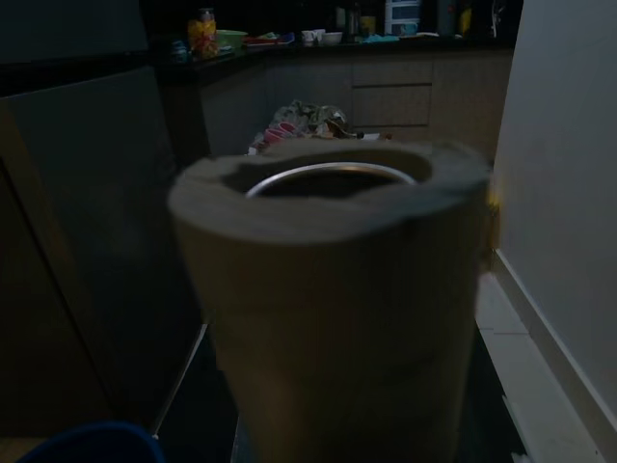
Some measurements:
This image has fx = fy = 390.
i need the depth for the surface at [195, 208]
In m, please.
It's roughly 0.066 metres from the lens.
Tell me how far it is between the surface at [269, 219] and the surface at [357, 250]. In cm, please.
Somewhere around 1.5 centimetres.
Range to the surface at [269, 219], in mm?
Somewhere near 62 millimetres.
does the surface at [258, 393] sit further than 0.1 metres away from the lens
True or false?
False
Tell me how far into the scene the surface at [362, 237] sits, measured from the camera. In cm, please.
Roughly 5.8 centimetres from the viewpoint.
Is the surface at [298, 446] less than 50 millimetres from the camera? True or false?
False
